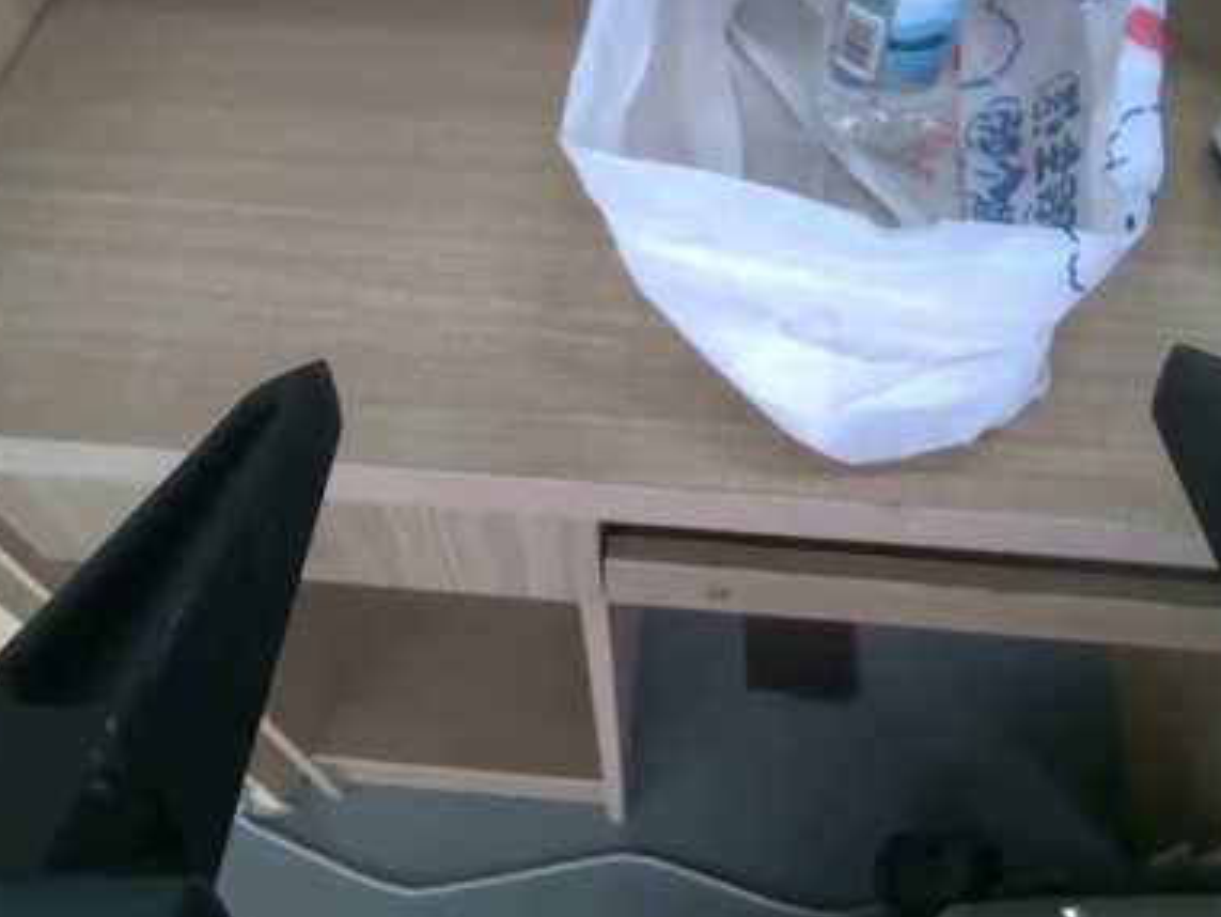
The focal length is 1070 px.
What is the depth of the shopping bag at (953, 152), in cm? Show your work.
Physical size ≈ 22.2 cm
Edges: (565, 152), (1164, 152)
Size in the image = 1164 − 565 = 599 px
Depth = focal length × physical size / size in the image = 1070 × 22.2 / 599 = 39.7 cm
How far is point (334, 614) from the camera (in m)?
0.980
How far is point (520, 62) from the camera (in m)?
0.526
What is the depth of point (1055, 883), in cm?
96.6
